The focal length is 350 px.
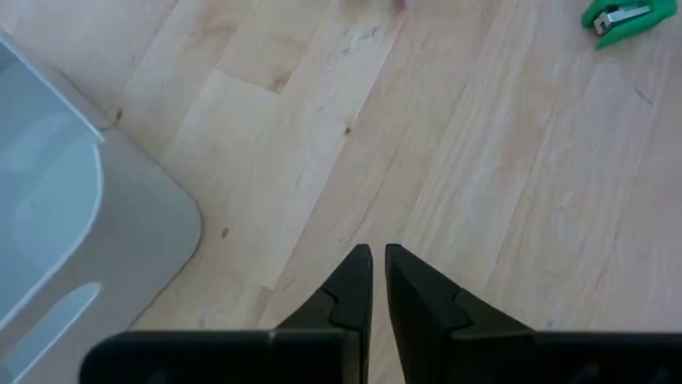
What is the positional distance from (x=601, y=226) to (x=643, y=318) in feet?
0.141

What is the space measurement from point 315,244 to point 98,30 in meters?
0.199

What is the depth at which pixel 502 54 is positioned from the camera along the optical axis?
0.189 metres

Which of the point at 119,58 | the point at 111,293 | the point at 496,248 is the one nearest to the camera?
the point at 111,293

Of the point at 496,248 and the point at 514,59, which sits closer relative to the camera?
the point at 496,248

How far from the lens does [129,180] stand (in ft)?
0.405

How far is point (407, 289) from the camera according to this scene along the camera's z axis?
0.260 ft

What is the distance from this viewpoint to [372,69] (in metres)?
0.195

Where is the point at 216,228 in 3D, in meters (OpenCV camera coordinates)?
(-0.067, 0.017, 0.182)

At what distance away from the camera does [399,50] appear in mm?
196

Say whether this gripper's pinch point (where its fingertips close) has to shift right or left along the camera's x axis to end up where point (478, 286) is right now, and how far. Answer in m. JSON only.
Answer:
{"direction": "right", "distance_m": 0.054}

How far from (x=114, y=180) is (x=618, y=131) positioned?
226 mm

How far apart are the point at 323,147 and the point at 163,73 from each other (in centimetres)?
11.1

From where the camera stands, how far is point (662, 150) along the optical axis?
0.556 ft

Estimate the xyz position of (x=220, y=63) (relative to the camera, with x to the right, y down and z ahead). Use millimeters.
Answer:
(-74, -79, 205)

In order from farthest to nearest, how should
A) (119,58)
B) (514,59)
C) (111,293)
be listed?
(119,58) > (514,59) > (111,293)

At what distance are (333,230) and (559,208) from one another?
0.112 m

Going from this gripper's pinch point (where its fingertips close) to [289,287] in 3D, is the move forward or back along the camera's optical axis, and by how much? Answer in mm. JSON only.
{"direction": "forward", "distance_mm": 62}

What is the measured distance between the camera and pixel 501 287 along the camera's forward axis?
0.533ft

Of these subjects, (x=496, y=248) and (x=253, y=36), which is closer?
(x=496, y=248)

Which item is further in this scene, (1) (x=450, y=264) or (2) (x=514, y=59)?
(2) (x=514, y=59)

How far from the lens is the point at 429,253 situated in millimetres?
169

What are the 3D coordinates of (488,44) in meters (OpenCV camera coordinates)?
(0.081, -0.085, 0.192)

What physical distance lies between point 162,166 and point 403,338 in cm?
16.7

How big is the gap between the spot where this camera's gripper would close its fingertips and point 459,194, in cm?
8.3

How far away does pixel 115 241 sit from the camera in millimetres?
118

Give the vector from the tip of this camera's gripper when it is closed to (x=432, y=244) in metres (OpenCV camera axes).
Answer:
(0.033, 0.005, 0.060)
